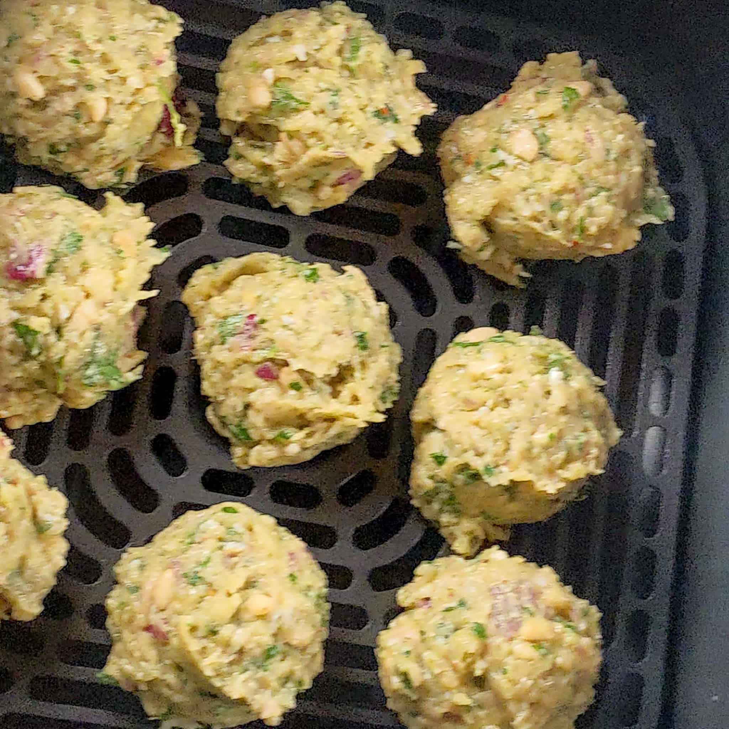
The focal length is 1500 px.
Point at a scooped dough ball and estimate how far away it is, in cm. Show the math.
Pixel: (550, 171)
Edge pixels: (449, 221), (641, 125)
Apparent size = √((641 - 449)² + (221 - 125)²) = 215 px
True size ≈ 4.5 cm
Depth = focal length · true size / apparent size = 1500 · 4.5 / 215 = 31.4 cm
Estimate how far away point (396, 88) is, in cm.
31.8
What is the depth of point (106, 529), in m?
0.314
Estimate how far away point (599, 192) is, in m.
0.309
